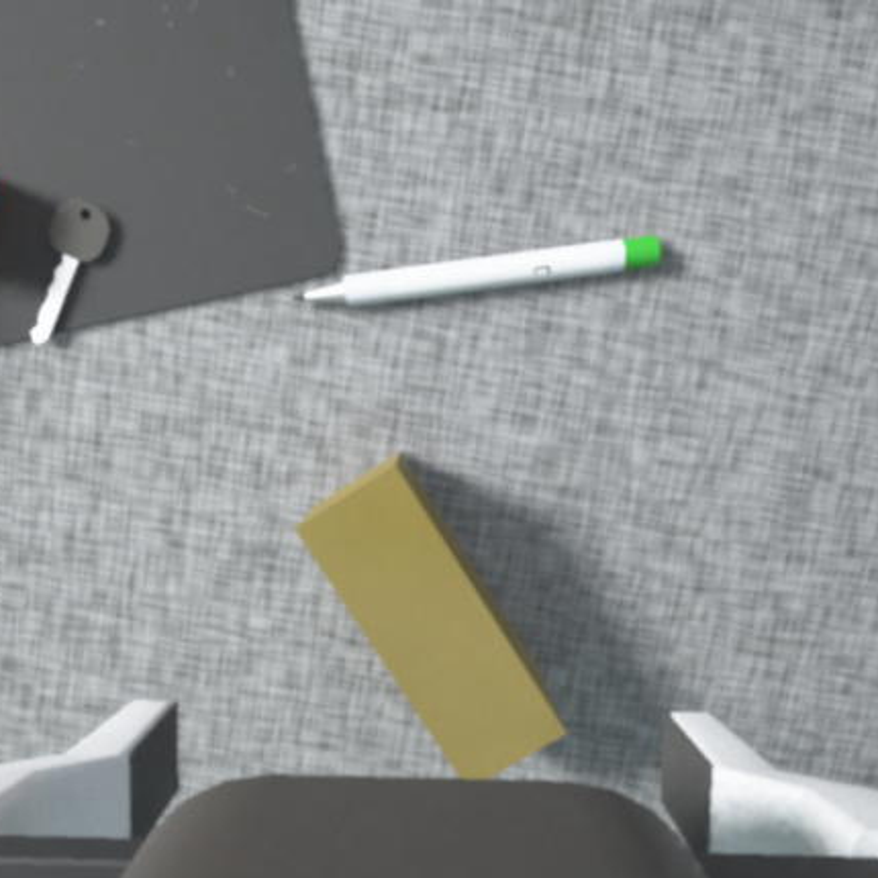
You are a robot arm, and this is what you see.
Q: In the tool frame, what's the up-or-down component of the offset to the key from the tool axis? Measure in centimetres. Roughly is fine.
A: 13 centimetres up
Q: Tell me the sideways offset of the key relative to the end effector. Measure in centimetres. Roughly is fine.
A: 13 centimetres to the left
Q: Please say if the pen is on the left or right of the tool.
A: right
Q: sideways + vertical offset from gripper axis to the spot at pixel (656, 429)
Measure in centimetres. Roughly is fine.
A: 9 centimetres to the right; 6 centimetres up
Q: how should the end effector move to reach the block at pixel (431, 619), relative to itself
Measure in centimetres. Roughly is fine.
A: 0 centimetres to the right; 0 centimetres up; 9 centimetres forward
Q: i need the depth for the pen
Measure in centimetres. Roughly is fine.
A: approximately 26 centimetres
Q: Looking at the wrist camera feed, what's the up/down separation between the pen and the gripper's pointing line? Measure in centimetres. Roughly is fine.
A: 12 centimetres up
